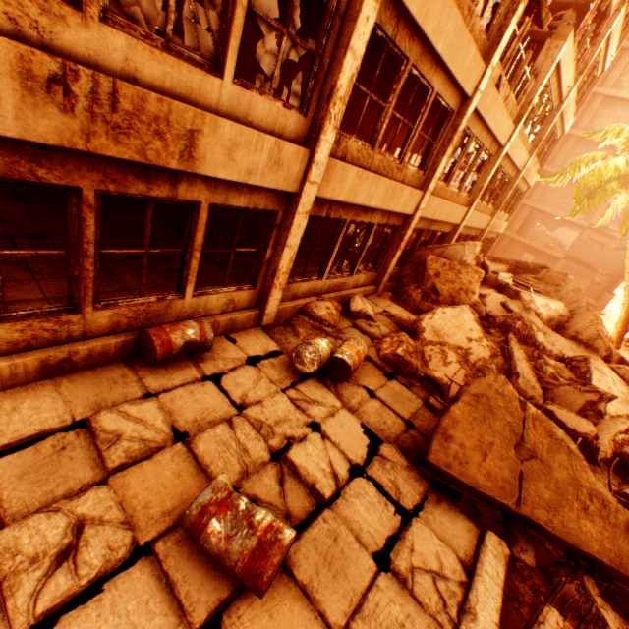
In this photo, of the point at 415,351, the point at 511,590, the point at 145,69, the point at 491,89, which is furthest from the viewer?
the point at 491,89

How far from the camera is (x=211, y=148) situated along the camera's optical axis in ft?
12.7

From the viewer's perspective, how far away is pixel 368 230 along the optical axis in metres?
8.22

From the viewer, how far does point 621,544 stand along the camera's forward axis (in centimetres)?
411

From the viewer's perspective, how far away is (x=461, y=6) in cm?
592

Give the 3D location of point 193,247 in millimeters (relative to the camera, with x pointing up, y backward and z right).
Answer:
(988, -4617, -1782)

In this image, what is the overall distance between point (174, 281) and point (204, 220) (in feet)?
7.23

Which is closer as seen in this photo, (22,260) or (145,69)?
(145,69)

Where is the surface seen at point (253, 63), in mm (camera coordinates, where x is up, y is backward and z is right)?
(8895, -11141, -2176)

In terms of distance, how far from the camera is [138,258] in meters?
6.48

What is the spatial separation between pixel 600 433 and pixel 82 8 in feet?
31.2

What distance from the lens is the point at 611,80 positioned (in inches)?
1000

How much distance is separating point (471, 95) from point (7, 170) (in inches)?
365

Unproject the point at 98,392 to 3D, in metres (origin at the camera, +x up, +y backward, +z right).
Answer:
(-0.99, -4.00, -2.75)

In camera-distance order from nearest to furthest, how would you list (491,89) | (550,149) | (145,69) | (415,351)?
(145,69) → (415,351) → (491,89) → (550,149)

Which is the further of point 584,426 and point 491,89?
point 491,89

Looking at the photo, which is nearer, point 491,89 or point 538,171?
point 491,89

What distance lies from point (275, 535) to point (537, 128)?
764 inches

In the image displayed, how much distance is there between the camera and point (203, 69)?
3.51m

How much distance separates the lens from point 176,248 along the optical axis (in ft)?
24.7

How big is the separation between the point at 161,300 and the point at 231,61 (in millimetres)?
3229

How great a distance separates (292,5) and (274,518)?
18.7 feet

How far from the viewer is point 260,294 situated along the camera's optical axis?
635 cm
